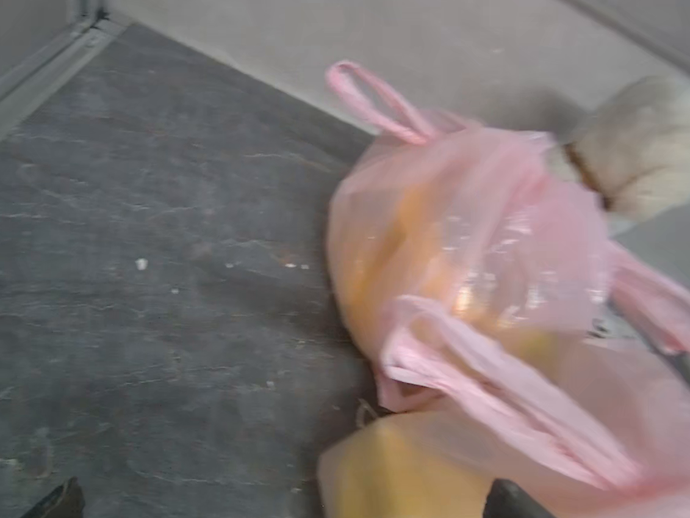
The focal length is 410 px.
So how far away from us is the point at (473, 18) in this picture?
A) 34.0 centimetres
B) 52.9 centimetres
B) 52.9 centimetres
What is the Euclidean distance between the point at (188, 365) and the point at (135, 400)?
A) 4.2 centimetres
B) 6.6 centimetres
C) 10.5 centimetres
A) 4.2 centimetres
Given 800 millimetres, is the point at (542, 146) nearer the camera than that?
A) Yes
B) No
A) Yes
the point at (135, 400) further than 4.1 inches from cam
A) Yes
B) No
A) Yes
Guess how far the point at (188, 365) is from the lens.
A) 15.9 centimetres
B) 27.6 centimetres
B) 27.6 centimetres
